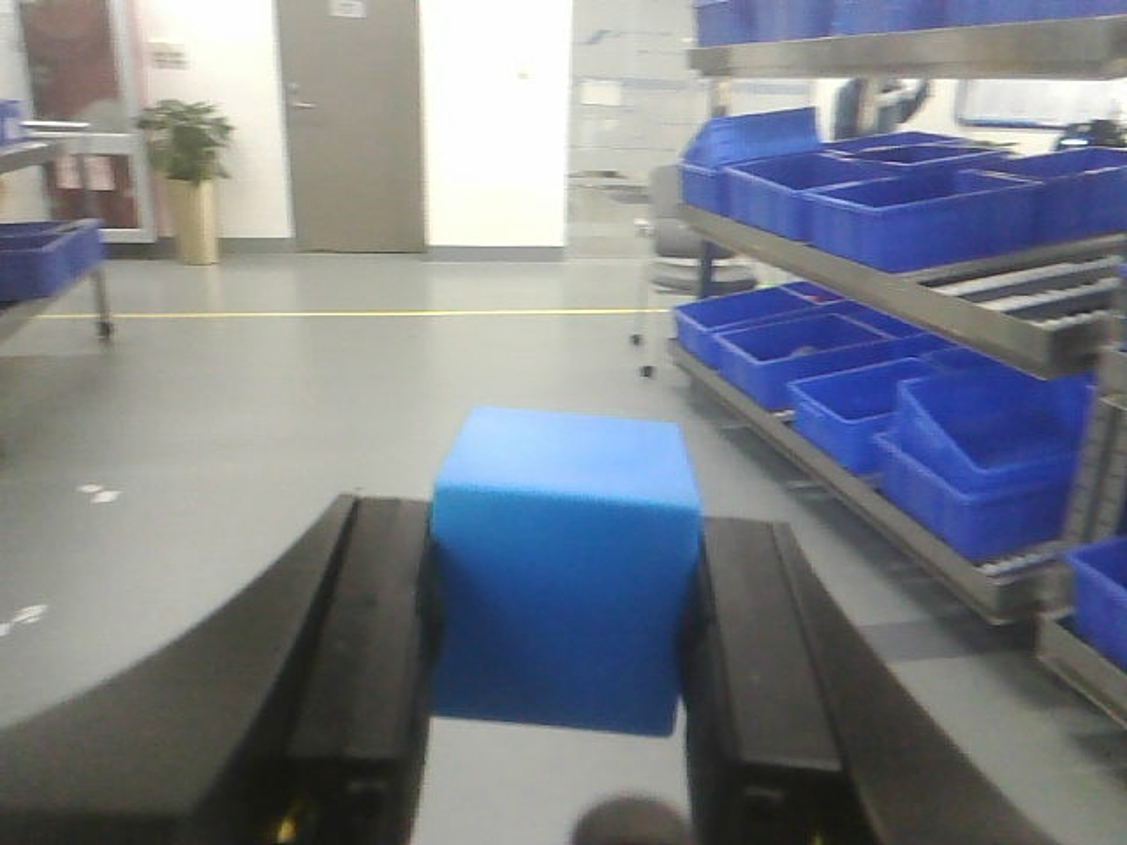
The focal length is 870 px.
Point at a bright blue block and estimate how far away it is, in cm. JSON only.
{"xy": [566, 518], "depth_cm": 10.3}
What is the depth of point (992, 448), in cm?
207.0
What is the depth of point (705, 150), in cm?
285.3
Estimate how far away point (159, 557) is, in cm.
213.2
